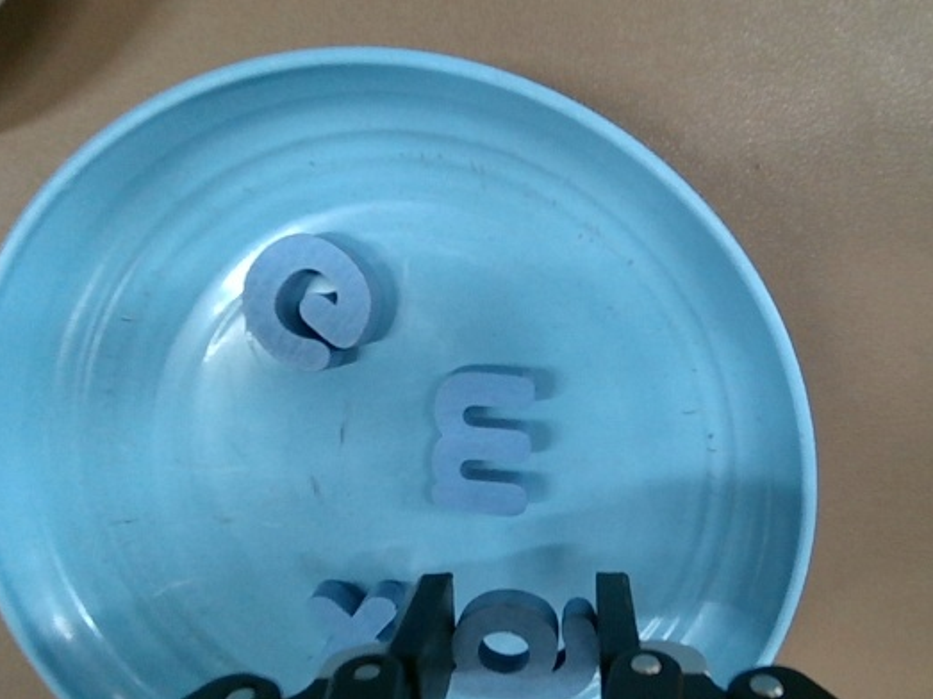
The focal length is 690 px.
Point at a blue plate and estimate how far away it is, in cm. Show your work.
Position in the image: (189, 480)
Opposite edges: (359, 48), (410, 579)
Apparent size = √((410 − 359)² + (579 − 48)²) = 533 px
Actual size ≈ 13.0 cm
Depth = focal length × actual size / apparent size = 690 × 13.0 / 533 = 16.8 cm
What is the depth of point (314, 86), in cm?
14.4
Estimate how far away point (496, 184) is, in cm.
15.9
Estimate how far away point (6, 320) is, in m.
0.15
